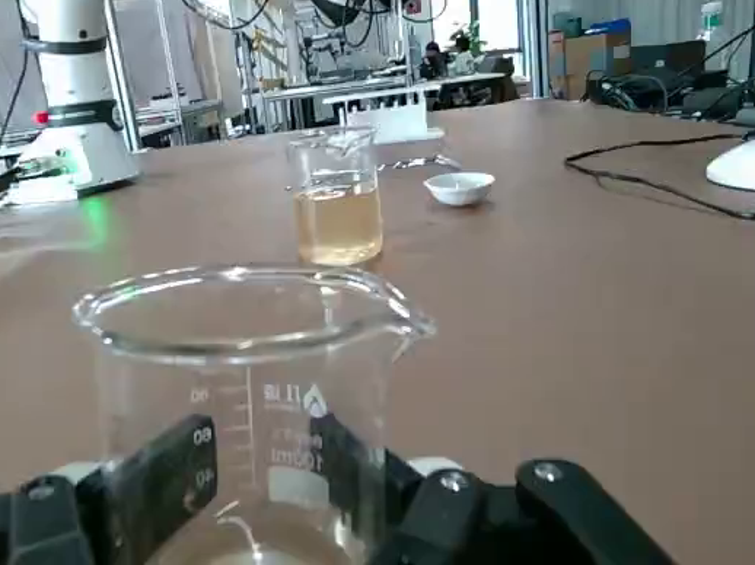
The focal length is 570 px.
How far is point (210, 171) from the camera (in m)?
1.038
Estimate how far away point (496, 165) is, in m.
0.743
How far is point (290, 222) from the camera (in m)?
0.600
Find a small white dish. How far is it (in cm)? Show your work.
Pixel: (455, 187)
Edge pixels: (429, 189), (490, 189)
Span in pixels = 490 − 429 = 61 px
Physical span ≈ 5.8 cm
Depth = focal length × physical span / span in pixels = 570 × 5.8 / 61 = 54.2 cm
